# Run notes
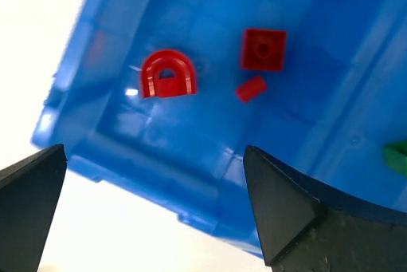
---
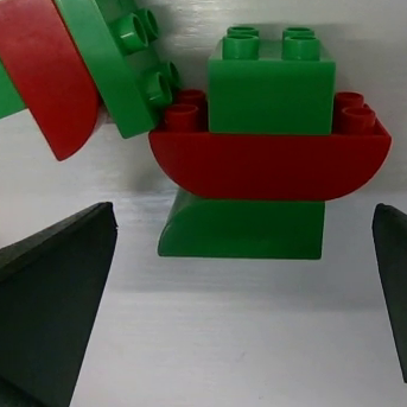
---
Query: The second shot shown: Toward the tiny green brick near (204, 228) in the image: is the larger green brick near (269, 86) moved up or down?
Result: down
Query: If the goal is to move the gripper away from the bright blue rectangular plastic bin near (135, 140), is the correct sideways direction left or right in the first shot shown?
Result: right
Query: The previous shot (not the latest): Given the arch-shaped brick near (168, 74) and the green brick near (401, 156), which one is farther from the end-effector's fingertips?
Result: the green brick
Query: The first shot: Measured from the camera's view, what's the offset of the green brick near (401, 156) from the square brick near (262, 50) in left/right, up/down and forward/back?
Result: right 11.3 cm, then down 8.7 cm, then back 0.4 cm
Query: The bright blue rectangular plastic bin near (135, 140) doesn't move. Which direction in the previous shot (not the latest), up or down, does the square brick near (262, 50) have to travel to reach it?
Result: down
